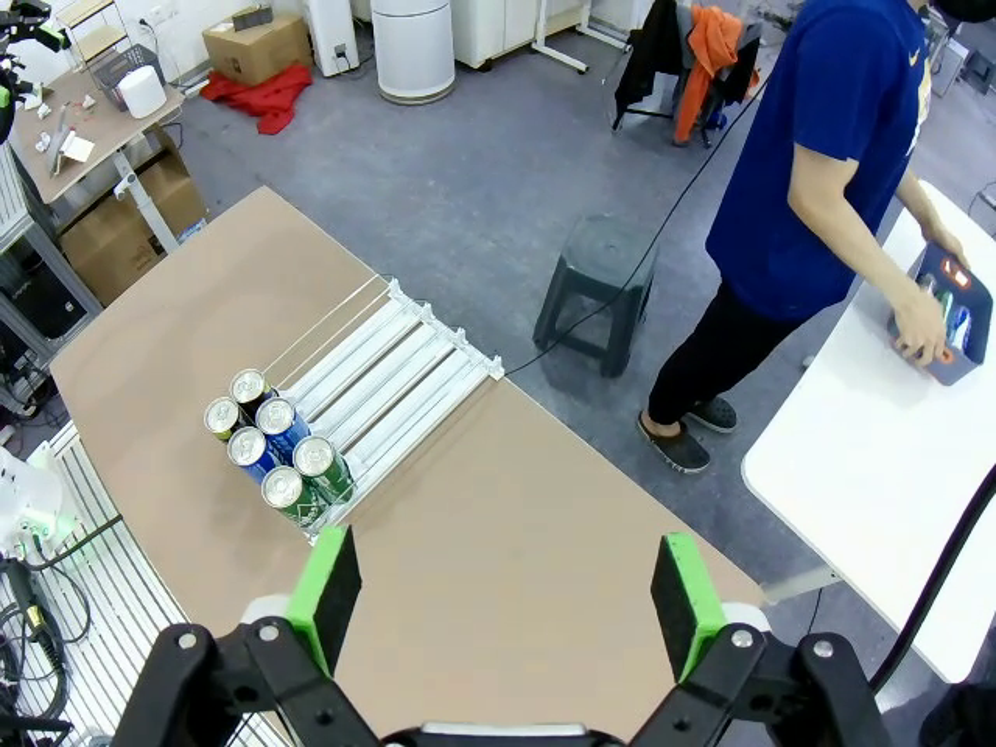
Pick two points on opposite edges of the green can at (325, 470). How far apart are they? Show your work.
Actual size ≈ 5.0 cm
Edge pixels: (311, 483), (341, 456)
Apparent size = √((341 - 311)² + (483 - 456)²) = 40 px
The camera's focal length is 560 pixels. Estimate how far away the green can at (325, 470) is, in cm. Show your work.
Depth = focal length · actual size / apparent size = 560 · 5.0 / 40 = 70.0 cm
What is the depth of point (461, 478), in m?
0.78
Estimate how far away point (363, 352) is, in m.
0.87
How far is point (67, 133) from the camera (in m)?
1.30
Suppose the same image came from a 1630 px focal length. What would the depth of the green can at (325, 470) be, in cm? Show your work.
Depth = focal length · actual size / apparent size = 1630 · 5.0 / 40 = 203.8 cm
